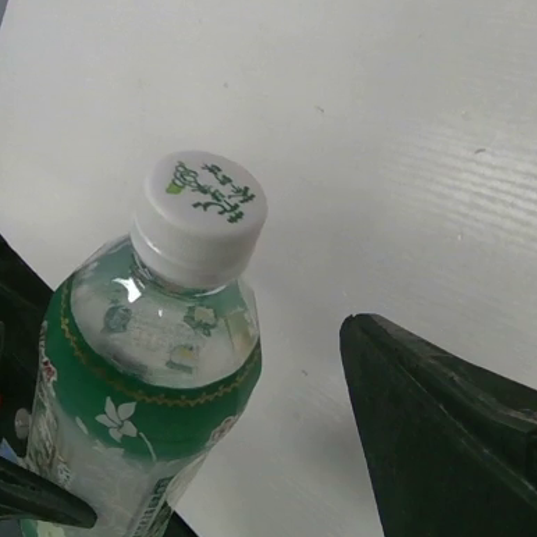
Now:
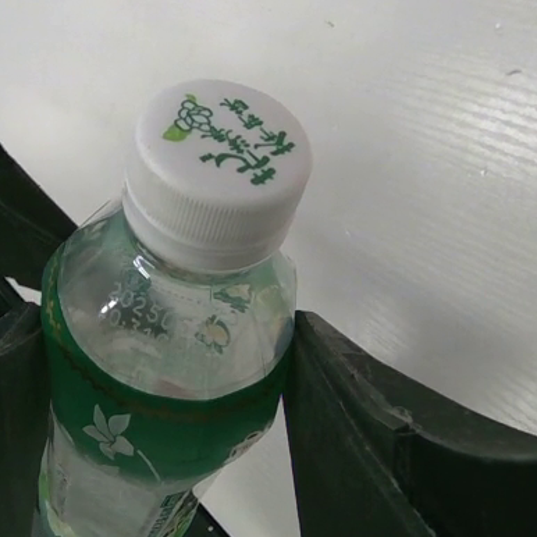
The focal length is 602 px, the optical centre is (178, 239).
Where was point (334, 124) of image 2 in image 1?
[327, 196]
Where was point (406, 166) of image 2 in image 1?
[393, 232]
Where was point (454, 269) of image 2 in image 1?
[439, 322]
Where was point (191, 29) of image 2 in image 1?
[195, 113]
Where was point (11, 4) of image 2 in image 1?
[27, 89]
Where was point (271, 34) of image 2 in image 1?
[268, 117]
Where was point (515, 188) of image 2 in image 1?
[488, 250]
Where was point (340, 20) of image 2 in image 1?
[328, 105]
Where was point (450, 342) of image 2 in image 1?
hidden
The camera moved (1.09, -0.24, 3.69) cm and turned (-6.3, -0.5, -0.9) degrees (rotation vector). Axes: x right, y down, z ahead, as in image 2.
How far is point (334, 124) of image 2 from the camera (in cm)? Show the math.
Match in image 1: (327, 196)
Lens distortion: small
With the camera's turn undone = (327, 196) rotated by (6.3, 0.5, 0.9) degrees = (336, 131)
Disparity in y = 131 - 124 = 7 px, too small to triangulate
Depth by eye ≈ 33.9 cm
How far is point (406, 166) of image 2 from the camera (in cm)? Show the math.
Match in image 1: (393, 232)
Lens distortion: small
With the camera's turn undone = (393, 232) rotated by (6.3, 0.5, 0.9) degrees = (401, 169)
Disparity in x = 401 - 406 = -5 px, too small to triangulate
Depth by eye ≈ 30.8 cm
